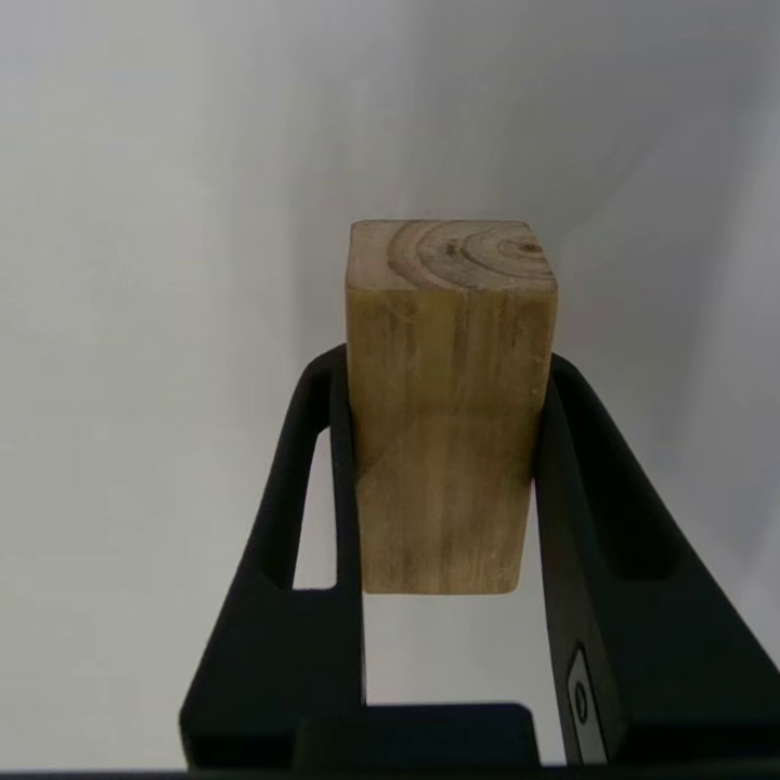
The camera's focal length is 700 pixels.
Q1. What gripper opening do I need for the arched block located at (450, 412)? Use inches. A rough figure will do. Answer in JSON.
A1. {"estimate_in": 1}

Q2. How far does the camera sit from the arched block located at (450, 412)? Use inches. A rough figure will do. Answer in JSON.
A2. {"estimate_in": 4}

